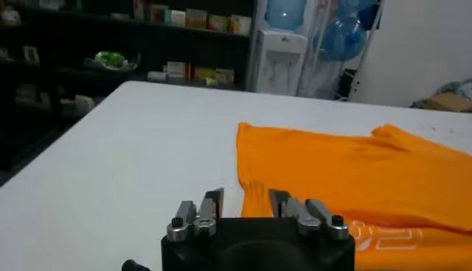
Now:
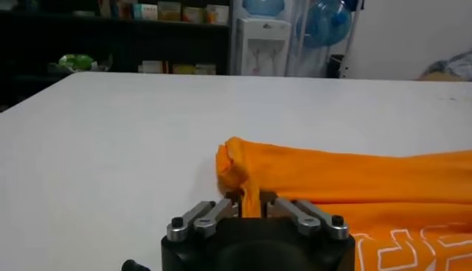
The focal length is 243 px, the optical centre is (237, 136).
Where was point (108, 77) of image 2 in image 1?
[152, 88]
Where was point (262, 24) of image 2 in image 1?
[281, 37]
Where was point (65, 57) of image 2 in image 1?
[100, 53]
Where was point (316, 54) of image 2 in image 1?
[330, 67]
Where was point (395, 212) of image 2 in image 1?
[347, 206]
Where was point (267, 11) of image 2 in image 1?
[286, 25]
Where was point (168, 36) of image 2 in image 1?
[193, 41]
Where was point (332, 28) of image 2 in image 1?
[347, 45]
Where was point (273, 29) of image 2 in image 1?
[290, 42]
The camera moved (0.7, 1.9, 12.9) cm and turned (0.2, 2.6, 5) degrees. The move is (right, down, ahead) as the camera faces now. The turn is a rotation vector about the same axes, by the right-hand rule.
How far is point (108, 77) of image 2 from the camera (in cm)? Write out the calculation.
Same point in image 1: (152, 88)
Lens distortion: small
Corrected for the turn = (152, 88) rotated by (-0.2, -2.6, -5) degrees = (136, 96)
Shift in x = 136 - 108 = 28 px
Pixels from centre = 136 - 237 = -101 px
Depth = (focal length * move right - pixels from centre * move ahead) / shift = (243 * 0.7 - (-101) * 12.9) / 28 = (170.1 - (-1302.9)) / 28 = 1473 / 28 = 52.6 cm
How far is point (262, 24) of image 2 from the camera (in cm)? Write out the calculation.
Same point in image 1: (281, 37)
Lens distortion: small
Corrected for the turn = (281, 37) rotated by (-0.2, -2.6, -5) degrees = (261, 36)
Shift in y = 36 - 24 = 12 px
Pixels from centre = 36 - 136 = -100 px
Depth = (focal length * move down - pixels from centre * move ahead) / shift = (243 * 1.9 - (-100) * 12.9) / 12 = (461.7 - (-1290)) / 12 = 1751.7 / 12 = 146.0 cm
